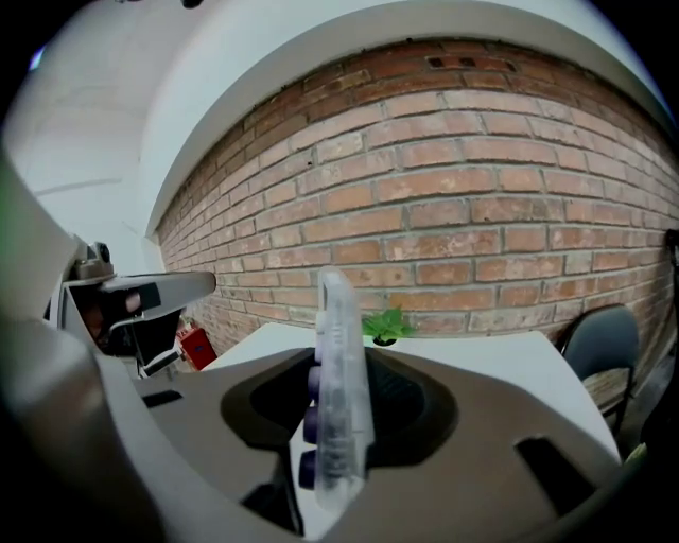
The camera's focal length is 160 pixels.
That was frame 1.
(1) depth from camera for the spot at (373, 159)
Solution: roughly 274 mm
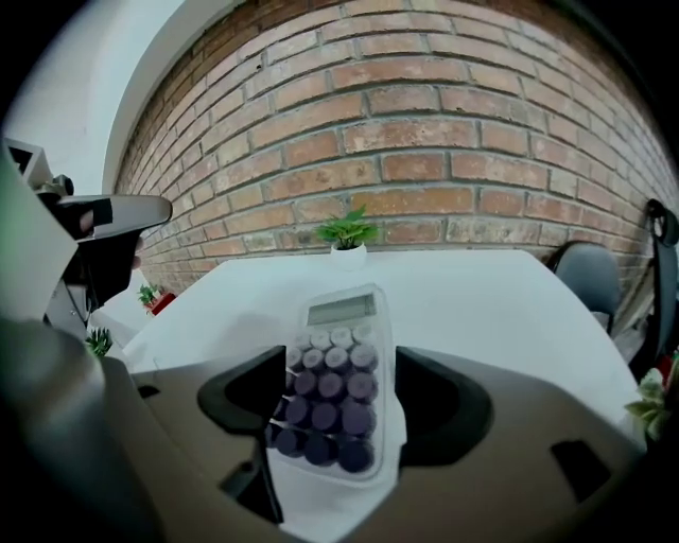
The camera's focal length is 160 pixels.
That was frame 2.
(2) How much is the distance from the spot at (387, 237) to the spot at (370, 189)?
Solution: roughly 95 mm
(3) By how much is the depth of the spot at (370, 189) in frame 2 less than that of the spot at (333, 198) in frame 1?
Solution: 65 mm
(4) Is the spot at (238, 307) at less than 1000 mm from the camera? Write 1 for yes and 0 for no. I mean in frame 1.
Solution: 1
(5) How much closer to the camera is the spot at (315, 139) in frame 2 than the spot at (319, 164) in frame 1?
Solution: 83 mm
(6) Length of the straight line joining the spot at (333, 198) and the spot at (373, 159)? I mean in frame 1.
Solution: roughly 115 mm
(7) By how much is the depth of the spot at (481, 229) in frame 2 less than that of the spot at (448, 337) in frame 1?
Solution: 62 mm
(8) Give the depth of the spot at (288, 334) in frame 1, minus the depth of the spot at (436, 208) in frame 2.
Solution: 191 mm
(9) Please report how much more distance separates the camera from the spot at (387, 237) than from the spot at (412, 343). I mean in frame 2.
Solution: roughly 153 mm
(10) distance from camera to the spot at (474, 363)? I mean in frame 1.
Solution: roughly 221 mm
